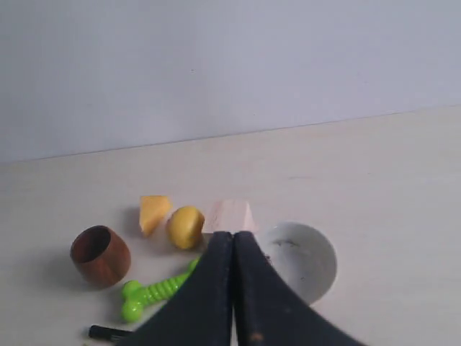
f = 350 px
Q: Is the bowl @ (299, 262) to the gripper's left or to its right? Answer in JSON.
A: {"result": "right"}
